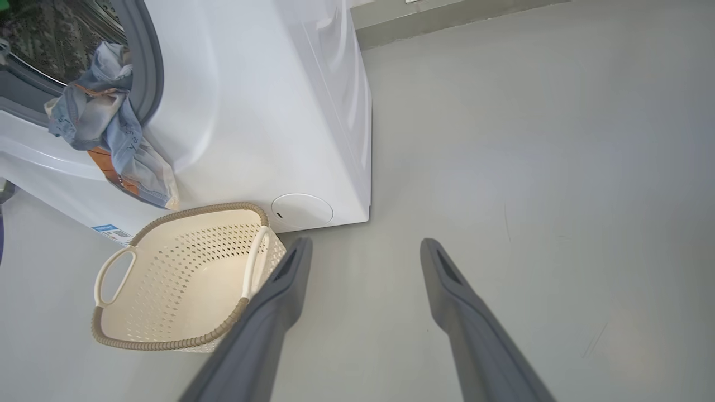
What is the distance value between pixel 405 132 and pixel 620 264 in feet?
1.474

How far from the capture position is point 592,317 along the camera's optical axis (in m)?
0.331

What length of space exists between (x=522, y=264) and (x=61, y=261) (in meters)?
1.180

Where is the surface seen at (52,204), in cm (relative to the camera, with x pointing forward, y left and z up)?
(49.2, 57.5, -0.7)

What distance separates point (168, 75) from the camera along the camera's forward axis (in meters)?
0.312

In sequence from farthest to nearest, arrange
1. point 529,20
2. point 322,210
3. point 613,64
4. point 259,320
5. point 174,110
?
point 529,20, point 613,64, point 322,210, point 174,110, point 259,320

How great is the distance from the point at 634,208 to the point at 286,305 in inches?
21.05

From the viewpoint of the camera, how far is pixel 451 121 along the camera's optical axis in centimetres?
62.2

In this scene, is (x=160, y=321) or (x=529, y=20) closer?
(x=160, y=321)

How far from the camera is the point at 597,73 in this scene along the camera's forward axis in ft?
1.891

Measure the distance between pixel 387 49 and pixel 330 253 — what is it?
0.760 metres

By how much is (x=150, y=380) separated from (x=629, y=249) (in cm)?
78.9

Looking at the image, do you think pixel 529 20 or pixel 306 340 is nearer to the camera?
pixel 306 340

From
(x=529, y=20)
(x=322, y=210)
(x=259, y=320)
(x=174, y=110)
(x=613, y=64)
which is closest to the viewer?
(x=259, y=320)

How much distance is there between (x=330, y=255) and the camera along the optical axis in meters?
0.506

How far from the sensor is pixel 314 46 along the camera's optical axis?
1.022ft

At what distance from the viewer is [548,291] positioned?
1.194ft

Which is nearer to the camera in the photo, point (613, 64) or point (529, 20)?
point (613, 64)

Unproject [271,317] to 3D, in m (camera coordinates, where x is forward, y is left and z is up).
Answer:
(0.067, 0.021, -0.029)

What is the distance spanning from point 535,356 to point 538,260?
0.130 m

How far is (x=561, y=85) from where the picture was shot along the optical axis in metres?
0.587

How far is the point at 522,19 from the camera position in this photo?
79.0 cm

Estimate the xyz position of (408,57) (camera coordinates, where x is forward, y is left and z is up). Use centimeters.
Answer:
(85.2, -16.4, 44.8)
